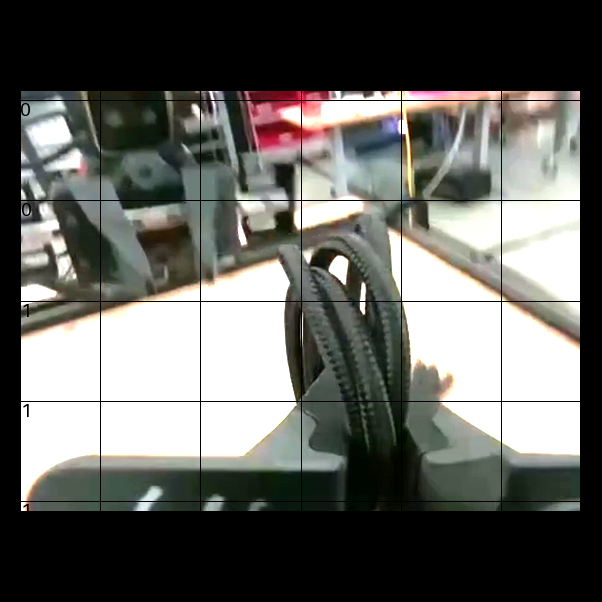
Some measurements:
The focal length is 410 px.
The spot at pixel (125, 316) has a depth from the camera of 60.0 cm.
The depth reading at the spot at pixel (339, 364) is 7.7 cm.
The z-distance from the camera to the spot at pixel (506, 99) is 349.3 cm.
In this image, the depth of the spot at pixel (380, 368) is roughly 7.8 cm.
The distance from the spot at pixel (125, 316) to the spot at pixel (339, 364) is 58.5 cm.
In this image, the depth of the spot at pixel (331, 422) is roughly 6.7 cm.
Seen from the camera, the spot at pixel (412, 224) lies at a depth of 69.1 cm.
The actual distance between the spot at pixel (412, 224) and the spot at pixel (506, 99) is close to 362.8 cm.
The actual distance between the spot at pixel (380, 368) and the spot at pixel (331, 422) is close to 1.7 cm.
